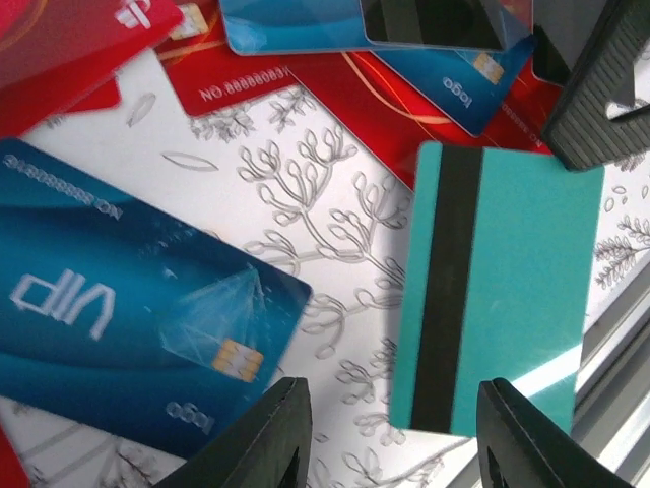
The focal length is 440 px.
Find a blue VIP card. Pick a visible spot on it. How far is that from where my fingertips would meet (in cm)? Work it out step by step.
Where the fingertips would meet: pixel (396, 401), depth ~ 9.5 cm
Blue VIP card: pixel (127, 320), depth ~ 10.9 cm
Ahead = object depth - fingertip depth = 10.9 - 9.5 = 1.4 cm
Right of the fingertips ~ -6.7 cm
Down from the fingertips ~ -1.5 cm
Total distance = sqrt(ahead**2 + right**2 + down**2) = sqrt(1.4**2 + (-6.7)**2 + (-1.5)**2) = 7.0 cm
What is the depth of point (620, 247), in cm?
17.3
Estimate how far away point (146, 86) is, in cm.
11.9
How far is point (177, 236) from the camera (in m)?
0.117
